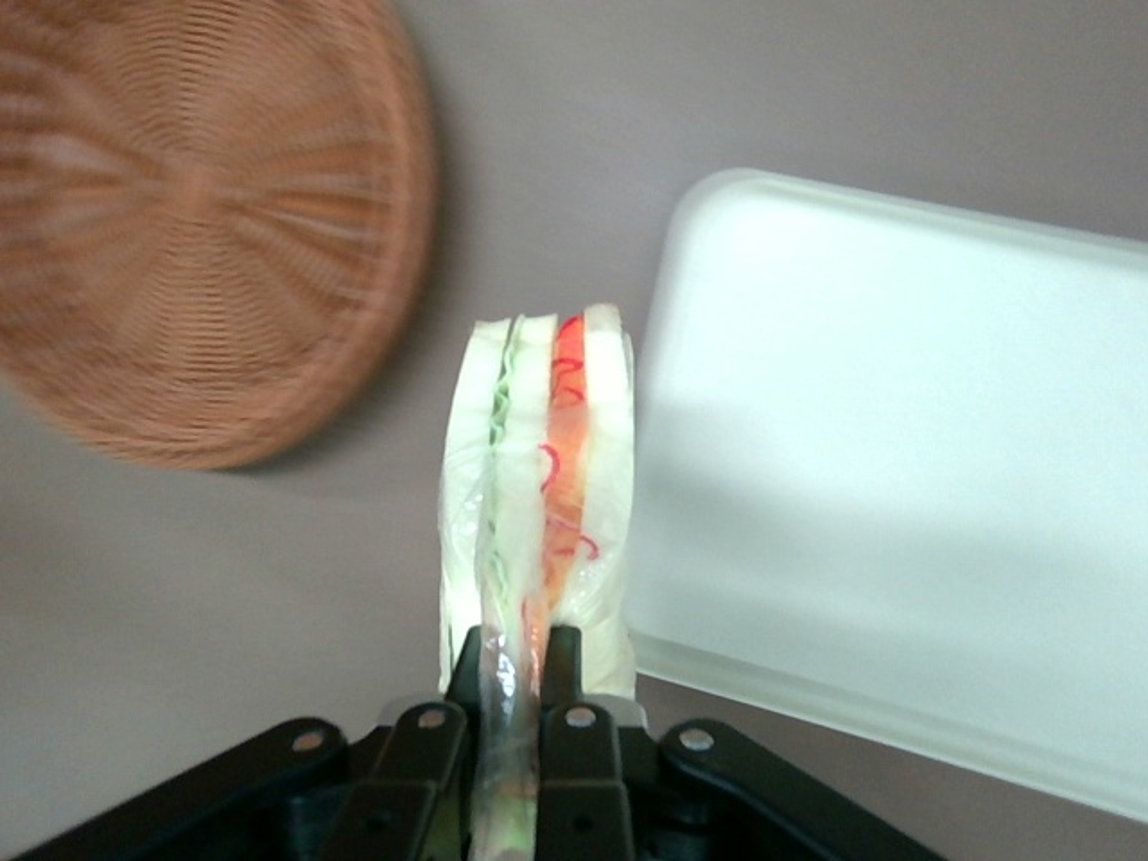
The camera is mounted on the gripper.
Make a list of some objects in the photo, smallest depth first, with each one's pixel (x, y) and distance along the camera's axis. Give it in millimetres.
1. white plastic tray: [892, 488]; 351 mm
2. brown wicker basket: [216, 216]; 385 mm

